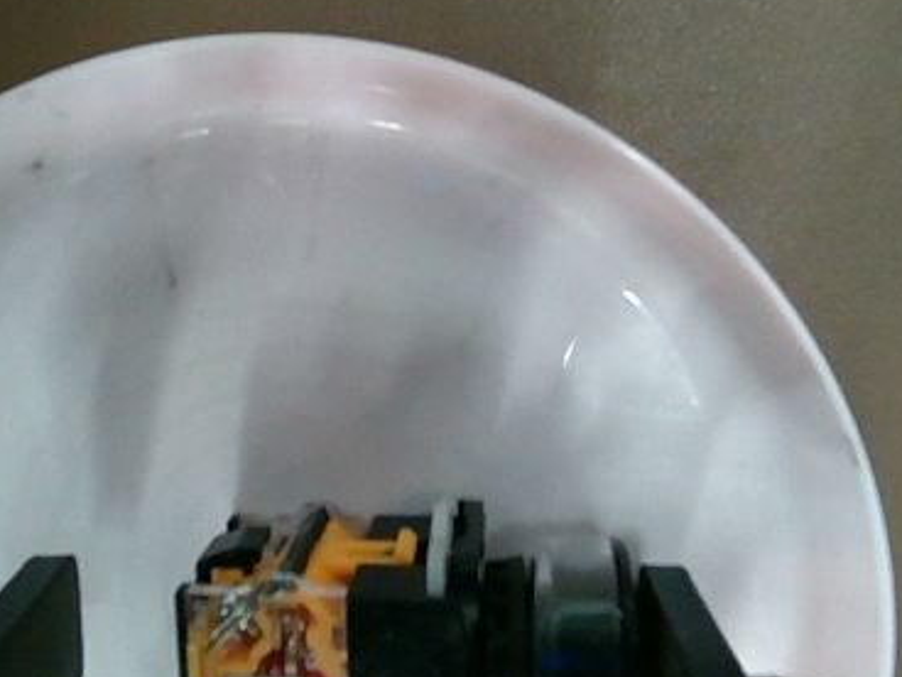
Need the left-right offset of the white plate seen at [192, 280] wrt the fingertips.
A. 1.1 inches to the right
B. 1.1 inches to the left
B
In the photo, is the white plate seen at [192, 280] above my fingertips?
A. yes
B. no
A
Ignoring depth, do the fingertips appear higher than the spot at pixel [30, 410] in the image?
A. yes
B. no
B
